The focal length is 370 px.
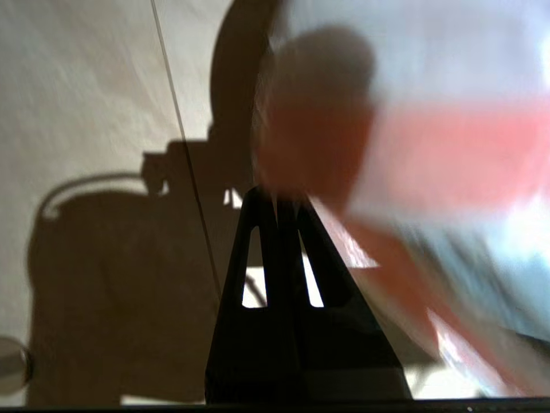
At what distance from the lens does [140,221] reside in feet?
1.100

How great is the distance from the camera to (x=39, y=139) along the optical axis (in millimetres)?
322

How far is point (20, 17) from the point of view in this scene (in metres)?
0.305

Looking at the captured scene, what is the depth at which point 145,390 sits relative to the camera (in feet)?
1.116

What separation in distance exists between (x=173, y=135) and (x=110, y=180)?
7.1 cm

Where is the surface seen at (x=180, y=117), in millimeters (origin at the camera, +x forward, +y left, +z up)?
(333, 86, 80)

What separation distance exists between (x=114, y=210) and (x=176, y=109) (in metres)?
0.108

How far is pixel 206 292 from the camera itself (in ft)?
1.118

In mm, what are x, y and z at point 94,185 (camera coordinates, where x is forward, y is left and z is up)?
(329, 165, 19)

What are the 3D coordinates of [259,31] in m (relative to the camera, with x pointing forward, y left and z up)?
(0.333, 0.014, 0.155)

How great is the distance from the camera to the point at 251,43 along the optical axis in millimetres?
336

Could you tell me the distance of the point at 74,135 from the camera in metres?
0.325

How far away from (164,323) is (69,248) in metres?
0.113

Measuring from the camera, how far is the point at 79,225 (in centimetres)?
33.0

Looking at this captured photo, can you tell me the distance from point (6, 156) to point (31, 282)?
0.118 meters

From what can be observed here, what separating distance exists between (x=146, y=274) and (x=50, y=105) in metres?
0.175

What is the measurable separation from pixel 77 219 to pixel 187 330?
0.474ft

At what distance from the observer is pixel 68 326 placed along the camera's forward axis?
0.333 metres
